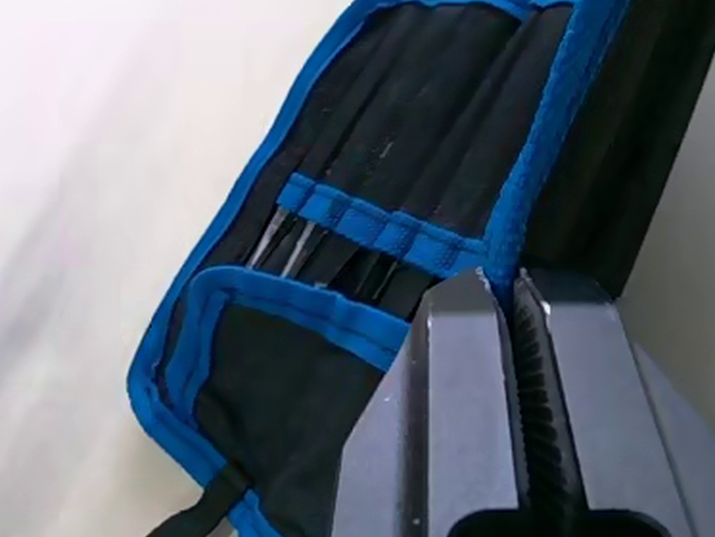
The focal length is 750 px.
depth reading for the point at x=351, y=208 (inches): 8.4
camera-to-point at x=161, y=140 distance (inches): 12.2
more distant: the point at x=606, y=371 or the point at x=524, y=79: point at x=524, y=79
